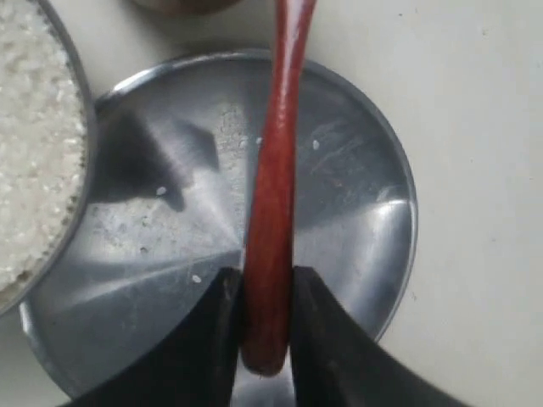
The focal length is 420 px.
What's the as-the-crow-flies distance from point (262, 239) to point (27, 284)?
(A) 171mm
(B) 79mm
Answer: (B) 79mm
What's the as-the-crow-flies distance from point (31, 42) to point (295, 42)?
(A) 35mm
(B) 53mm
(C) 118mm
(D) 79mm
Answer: (D) 79mm
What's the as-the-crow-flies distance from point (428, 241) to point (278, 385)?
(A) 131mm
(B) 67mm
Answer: (A) 131mm
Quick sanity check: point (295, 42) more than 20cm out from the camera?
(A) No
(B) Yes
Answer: (A) No
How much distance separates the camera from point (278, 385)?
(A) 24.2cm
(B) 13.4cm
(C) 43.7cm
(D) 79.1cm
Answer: (A) 24.2cm
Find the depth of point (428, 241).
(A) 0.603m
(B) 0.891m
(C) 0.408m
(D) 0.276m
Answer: (D) 0.276m
